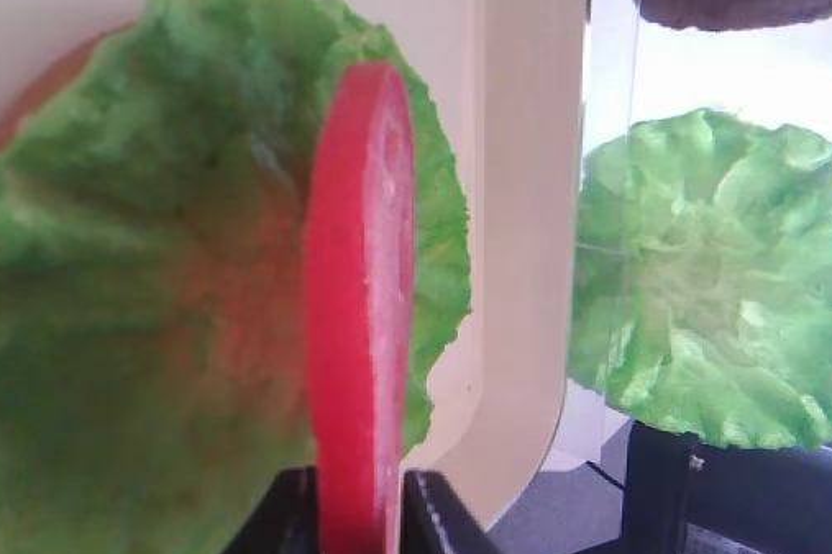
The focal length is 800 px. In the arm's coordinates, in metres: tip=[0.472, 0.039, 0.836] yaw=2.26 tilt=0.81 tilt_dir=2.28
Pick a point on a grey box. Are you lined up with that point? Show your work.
Grey box: at (750, 548)
Going straight down, the gripper lands at: (216, 426)
Error right in the image ≈ 0.335 m
Error up in the image ≈ -0.204 m
Image right, in the arm's axes = (cos(yaw), sin(yaw)) = (cos(2.26), sin(2.26)) = (-0.636, 0.772)
Image up, in the arm's axes = (-sin(yaw), cos(yaw)) = (-0.772, -0.636)
Move = error right * image right + error up * image up = 0.335 * (-0.636, 0.772) + (-0.204) * (-0.772, -0.636) = (-0.056, 0.388) m
Target = tip + move = (0.472, 0.039) + (-0.056, 0.388) = (0.416, 0.427) m
Length of the move = sqrt((-0.056)^2 + 0.388^2) = 0.392 m
Lined up (within 0.02 m)? 0.392 >= 0.02, so no
